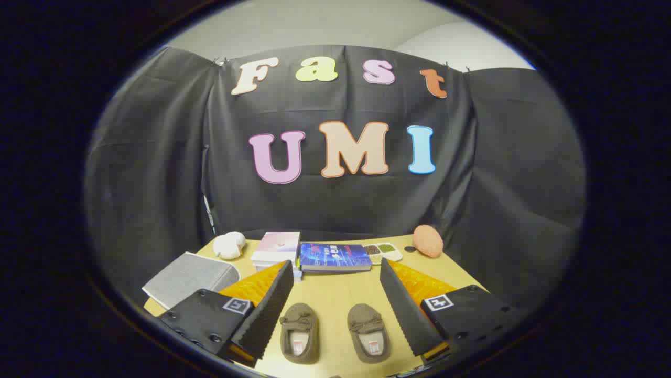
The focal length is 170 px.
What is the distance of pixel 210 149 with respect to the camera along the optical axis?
0.761 metres

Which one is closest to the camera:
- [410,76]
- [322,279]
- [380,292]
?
[380,292]

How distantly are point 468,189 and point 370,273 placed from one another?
0.890 metres

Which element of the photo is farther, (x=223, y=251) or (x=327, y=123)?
(x=327, y=123)

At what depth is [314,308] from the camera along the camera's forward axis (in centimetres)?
38.2

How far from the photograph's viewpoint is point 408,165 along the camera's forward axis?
0.862 m

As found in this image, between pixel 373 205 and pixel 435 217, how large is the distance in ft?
1.383

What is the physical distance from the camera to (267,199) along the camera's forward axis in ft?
2.861

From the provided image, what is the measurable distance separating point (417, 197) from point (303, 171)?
2.096 ft

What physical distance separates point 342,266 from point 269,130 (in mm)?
794

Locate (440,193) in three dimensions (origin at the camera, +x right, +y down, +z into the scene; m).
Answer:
(0.596, -0.016, 0.903)

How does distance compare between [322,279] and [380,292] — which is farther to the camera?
[322,279]

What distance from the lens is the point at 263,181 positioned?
0.846m

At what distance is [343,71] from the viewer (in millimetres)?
691

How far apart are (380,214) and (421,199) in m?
0.256

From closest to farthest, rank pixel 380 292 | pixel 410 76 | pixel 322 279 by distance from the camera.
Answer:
1. pixel 380 292
2. pixel 322 279
3. pixel 410 76

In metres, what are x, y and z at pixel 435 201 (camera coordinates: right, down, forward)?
(0.567, 0.041, 0.912)

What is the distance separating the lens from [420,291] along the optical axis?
8.3cm

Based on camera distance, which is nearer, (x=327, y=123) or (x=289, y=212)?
(x=327, y=123)

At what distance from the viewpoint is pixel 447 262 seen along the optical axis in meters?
0.560

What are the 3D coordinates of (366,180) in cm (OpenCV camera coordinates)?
(13.4, -8.8, 87.3)

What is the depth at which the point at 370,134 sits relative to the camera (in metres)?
0.806

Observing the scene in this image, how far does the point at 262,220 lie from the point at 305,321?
28.84 inches
